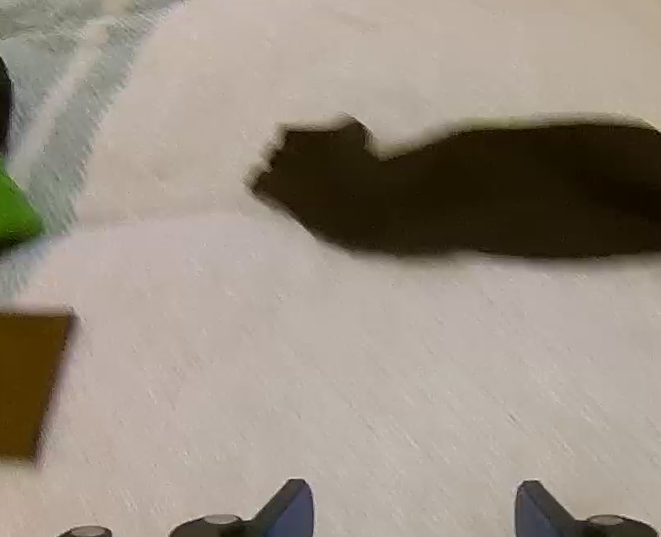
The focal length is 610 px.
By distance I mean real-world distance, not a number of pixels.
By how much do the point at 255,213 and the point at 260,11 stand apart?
0.800 ft

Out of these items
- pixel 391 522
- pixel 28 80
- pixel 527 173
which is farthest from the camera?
pixel 28 80

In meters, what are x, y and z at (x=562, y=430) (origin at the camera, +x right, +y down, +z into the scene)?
(0.108, 0.074, 0.261)

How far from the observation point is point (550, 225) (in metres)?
0.331

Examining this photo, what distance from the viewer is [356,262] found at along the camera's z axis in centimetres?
33.4

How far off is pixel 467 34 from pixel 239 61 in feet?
0.593

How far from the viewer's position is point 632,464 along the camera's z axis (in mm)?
245

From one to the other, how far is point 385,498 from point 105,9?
21.65 inches

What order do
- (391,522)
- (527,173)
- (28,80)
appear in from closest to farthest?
(391,522)
(527,173)
(28,80)

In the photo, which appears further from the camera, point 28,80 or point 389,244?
point 28,80

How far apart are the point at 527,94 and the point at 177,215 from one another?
252 millimetres

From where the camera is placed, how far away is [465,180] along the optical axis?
1.157ft

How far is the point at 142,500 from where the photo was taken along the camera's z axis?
0.265 metres

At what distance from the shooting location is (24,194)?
0.420 m

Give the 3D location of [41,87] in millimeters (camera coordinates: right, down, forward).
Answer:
(-268, -173, 499)

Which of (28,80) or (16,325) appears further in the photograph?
(28,80)

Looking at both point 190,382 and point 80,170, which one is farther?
point 80,170

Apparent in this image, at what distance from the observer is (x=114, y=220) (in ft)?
1.266

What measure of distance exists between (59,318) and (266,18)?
31.3 centimetres

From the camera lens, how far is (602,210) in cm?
33.3

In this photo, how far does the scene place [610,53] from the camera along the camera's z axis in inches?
17.07

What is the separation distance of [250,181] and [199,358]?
0.128 metres

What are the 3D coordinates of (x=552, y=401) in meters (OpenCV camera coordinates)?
(0.105, 0.062, 0.270)
